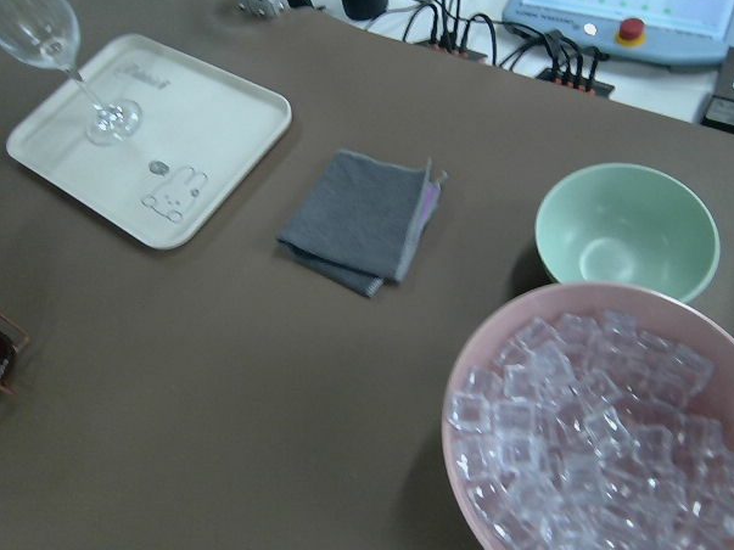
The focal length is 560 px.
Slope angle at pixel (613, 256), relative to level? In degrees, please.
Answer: 3
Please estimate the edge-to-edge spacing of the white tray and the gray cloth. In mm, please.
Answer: 79
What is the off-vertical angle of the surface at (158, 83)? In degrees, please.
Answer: 89
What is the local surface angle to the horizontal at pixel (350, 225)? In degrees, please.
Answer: 3
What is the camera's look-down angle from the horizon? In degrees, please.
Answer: 61
